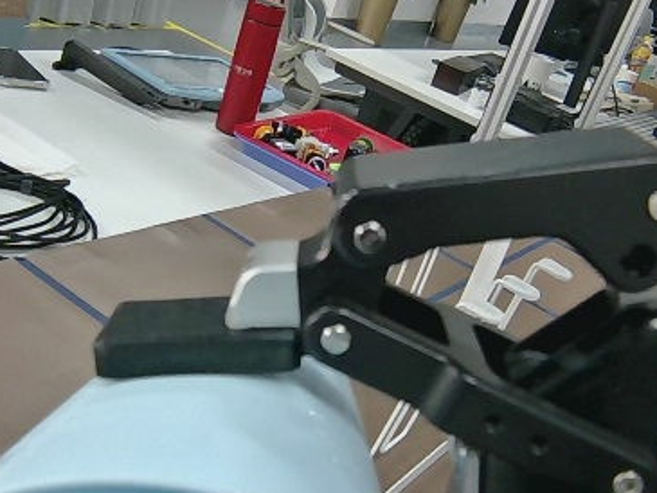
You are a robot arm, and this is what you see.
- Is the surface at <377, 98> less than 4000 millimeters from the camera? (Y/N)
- Y
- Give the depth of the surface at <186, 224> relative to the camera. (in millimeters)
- 874 millimeters
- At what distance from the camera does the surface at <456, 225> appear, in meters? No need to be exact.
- 0.15 meters
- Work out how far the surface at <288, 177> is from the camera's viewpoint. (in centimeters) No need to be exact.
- 129 centimeters
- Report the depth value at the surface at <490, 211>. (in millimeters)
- 145 millimeters
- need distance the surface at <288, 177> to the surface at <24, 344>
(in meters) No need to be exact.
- 0.72 meters
